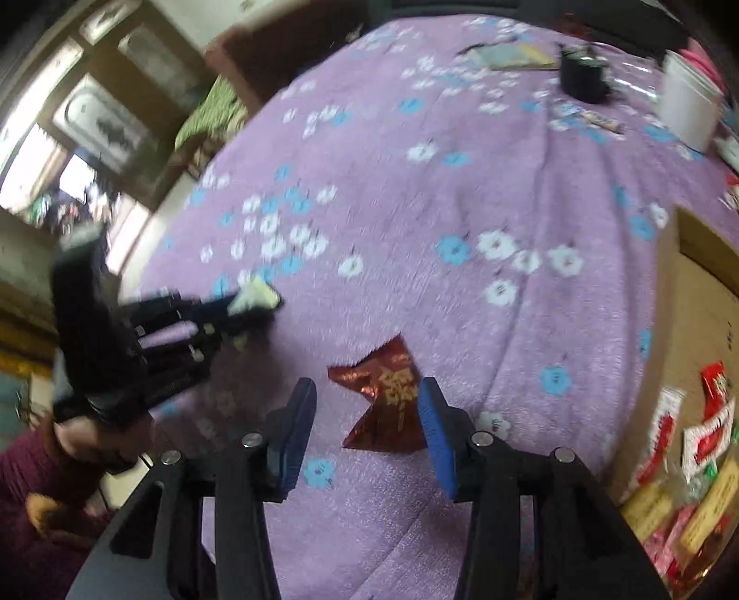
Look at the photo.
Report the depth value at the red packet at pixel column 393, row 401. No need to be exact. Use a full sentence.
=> The camera is separated from the red packet at pixel column 393, row 401 by 143 millimetres.
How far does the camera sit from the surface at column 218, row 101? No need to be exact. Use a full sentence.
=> The estimated depth of the surface at column 218, row 101 from the camera is 1577 millimetres.
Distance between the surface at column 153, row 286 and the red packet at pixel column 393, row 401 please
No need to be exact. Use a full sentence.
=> The vector from the surface at column 153, row 286 to the red packet at pixel column 393, row 401 has a length of 343 millimetres.
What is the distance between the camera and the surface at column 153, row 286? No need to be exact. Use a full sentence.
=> The camera depth at the surface at column 153, row 286 is 296 millimetres.
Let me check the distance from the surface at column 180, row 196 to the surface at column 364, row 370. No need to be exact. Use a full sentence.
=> Going straight from the surface at column 180, row 196 to the surface at column 364, row 370 covers 2834 millimetres.
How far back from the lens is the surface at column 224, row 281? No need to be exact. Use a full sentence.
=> Relative to the camera, the surface at column 224, row 281 sits at a depth of 248 millimetres.
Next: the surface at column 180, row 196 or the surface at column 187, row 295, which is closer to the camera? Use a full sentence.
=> Of the two, the surface at column 180, row 196 and the surface at column 187, row 295, the one nearest the camera is the surface at column 187, row 295.
